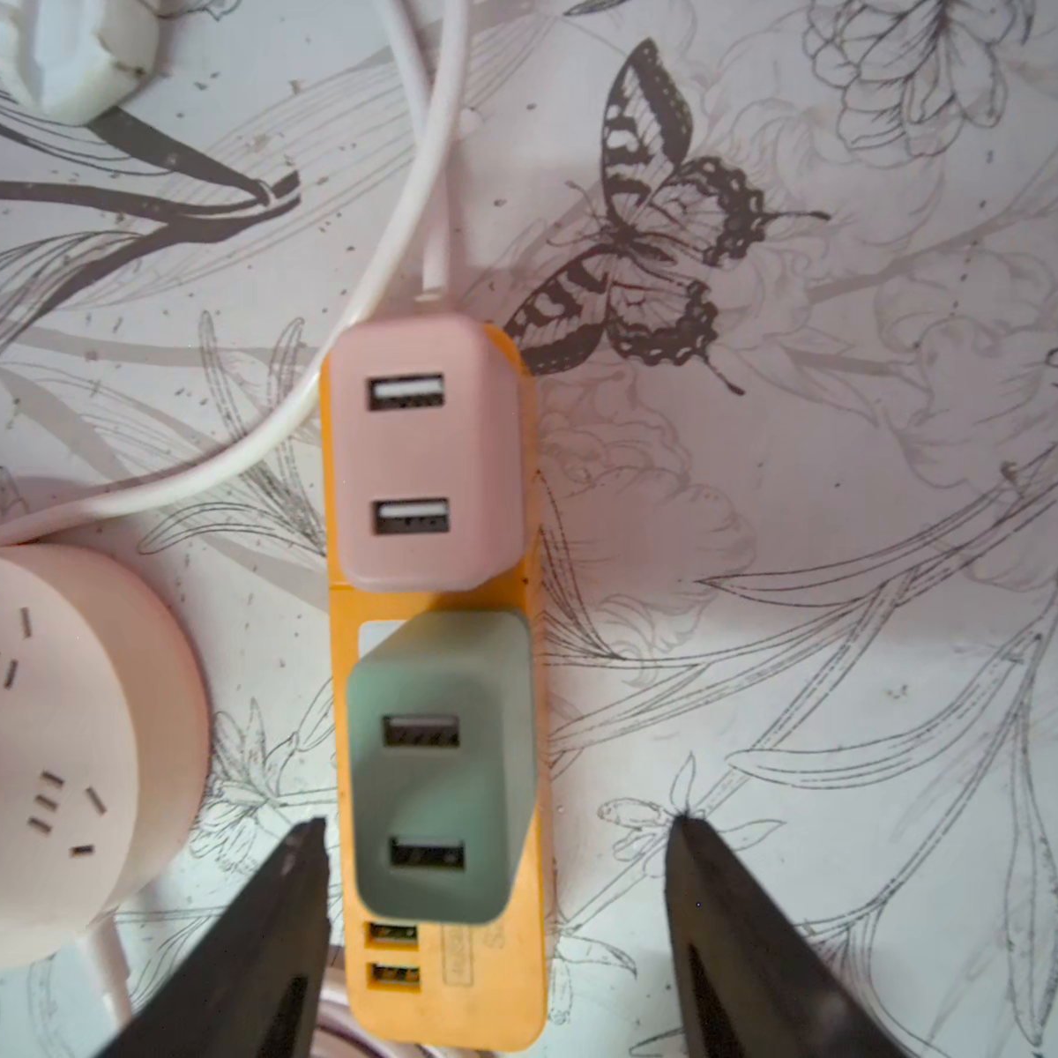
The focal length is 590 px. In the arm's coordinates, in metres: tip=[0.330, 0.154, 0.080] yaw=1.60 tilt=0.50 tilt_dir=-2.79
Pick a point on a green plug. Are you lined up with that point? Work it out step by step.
Green plug: at (438, 769)
Going straight down, the gripper lands at: (501, 859)
Gap right in the picture: about -0.010 m
Gap up in the picture: about 0.014 m
Picture right, in the arm's axes = (cos(yaw), sin(yaw)) = (cos(1.60), sin(1.60)) = (-0.029, 1.000)
Picture up, in the arm's axes = (-sin(yaw), cos(yaw)) = (-1.000, -0.029)
Move = gap right * picture right + gap up * picture up = -0.010 * (-0.029, 1.000) + 0.014 * (-1.000, -0.029) = (-0.014, -0.010) m
Goal = tip + move = (0.330, 0.154) + (-0.014, -0.010) = (0.316, 0.144) m
Distance to move = sqrt((-0.014)^2 + (-0.010)^2) = 0.017 m
Lined up (within 0.02 m)? 0.017 < 0.02, so yes
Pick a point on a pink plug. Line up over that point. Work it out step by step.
Pink plug: at (429, 455)
Going straight down, the gripper lands at: (501, 859)
Gap right in the picture: about -0.010 m
Gap up in the picture: about 0.060 m
Picture right, in the arm's axes = (cos(yaw), sin(yaw)) = (cos(1.60), sin(1.60)) = (-0.029, 1.000)
Picture up, in the arm's axes = (-sin(yaw), cos(yaw)) = (-1.000, -0.029)
Move = gap right * picture right + gap up * picture up = -0.010 * (-0.029, 1.000) + 0.060 * (-1.000, -0.029) = (-0.060, -0.012) m
Goal = tip + move = (0.330, 0.154) + (-0.060, -0.012) = (0.270, 0.142) m
Distance to move = sqrt((-0.060)^2 + (-0.012)^2) = 0.061 m
Lined up before moving (within 0.02 m)? 0.061 >= 0.02, so no
